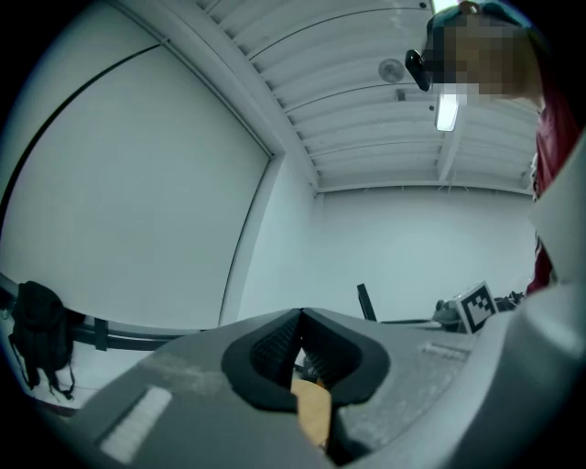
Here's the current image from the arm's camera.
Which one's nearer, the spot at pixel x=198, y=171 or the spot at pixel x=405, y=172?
the spot at pixel x=198, y=171
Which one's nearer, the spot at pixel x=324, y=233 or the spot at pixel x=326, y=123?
the spot at pixel x=326, y=123
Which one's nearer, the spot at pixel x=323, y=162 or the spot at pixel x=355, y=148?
the spot at pixel x=355, y=148
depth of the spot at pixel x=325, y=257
1.85 m
